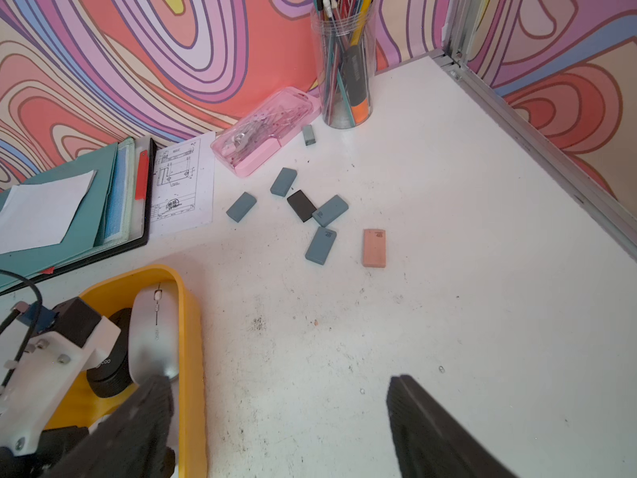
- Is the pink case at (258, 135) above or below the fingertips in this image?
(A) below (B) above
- (B) above
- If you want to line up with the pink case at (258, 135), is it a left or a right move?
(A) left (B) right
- (A) left
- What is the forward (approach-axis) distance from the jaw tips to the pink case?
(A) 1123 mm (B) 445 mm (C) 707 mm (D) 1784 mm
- (B) 445 mm
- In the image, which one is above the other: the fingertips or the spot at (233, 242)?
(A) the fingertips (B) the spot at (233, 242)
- (B) the spot at (233, 242)
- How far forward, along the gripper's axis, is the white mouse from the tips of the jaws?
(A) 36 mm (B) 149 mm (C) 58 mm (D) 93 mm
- (B) 149 mm
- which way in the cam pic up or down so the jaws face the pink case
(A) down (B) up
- (B) up
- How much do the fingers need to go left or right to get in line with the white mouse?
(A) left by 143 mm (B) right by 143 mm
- (A) left by 143 mm
